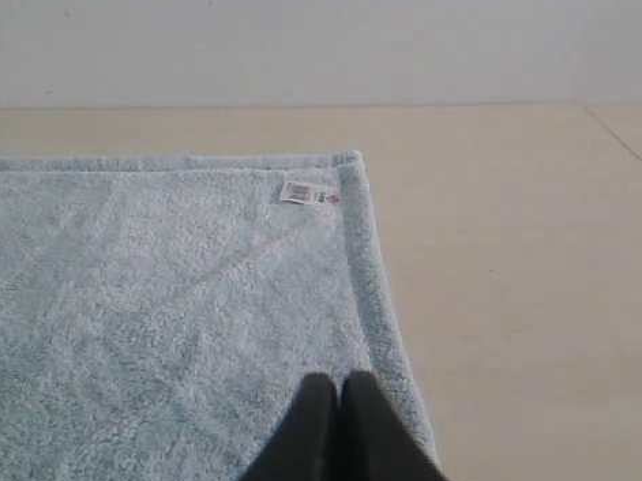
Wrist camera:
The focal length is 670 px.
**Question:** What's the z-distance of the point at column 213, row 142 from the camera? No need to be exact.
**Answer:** 60 cm

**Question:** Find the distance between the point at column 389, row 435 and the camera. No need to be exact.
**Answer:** 9 cm

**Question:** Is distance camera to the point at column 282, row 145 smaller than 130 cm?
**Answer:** Yes

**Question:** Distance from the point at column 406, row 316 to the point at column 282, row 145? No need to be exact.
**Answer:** 25 cm

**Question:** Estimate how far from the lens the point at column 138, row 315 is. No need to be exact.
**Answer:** 40 cm

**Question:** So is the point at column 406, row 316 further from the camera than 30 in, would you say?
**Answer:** No

